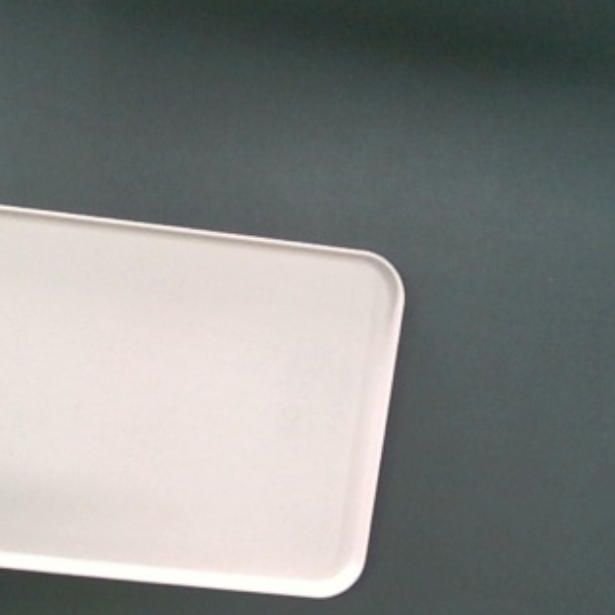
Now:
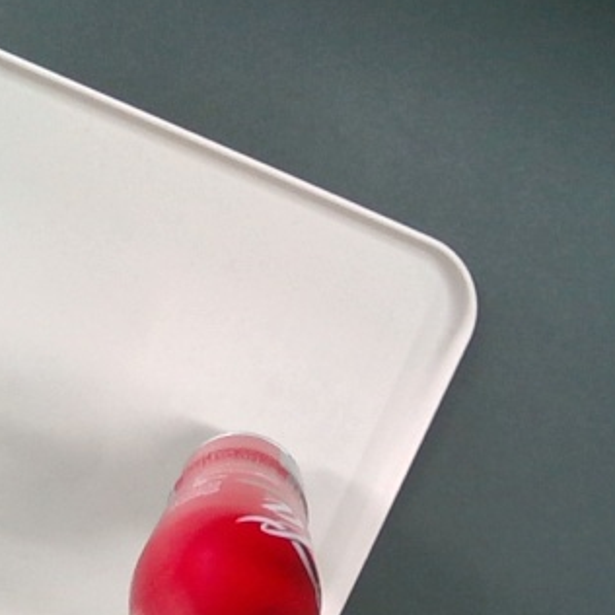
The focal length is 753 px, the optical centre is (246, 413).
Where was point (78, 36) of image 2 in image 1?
[118, 191]
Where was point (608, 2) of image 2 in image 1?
[428, 79]
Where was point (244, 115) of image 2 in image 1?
[229, 209]
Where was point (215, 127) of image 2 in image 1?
[214, 221]
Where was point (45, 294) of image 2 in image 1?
[139, 350]
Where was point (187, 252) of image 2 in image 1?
[218, 300]
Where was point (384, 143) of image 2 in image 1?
[318, 200]
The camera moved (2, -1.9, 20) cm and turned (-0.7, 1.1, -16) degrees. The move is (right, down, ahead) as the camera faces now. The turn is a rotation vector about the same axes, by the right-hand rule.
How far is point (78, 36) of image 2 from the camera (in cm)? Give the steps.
In image 1: (118, 191)
Lens distortion: small
With the camera's turn undone = (118, 191) rotated by (0.7, -1.1, 16) degrees = (171, 152)
Disparity in y = 152 − 36 = 116 px
Pixels from centre = 152 − 413 = -261 px
Depth = (focal length × move down − pixels from centre × move ahead) ÷ disparity = (753 × (-1.9) − (-261) × 20) ÷ 116 = (-1430.7 − (-5220)) ÷ 116 = 3789.3 ÷ 116 = 32.7 cm
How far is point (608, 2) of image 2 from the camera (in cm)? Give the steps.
In image 1: (428, 79)
Lens distortion: too large to triangulate
Depth by eye ≈ 32.6 cm
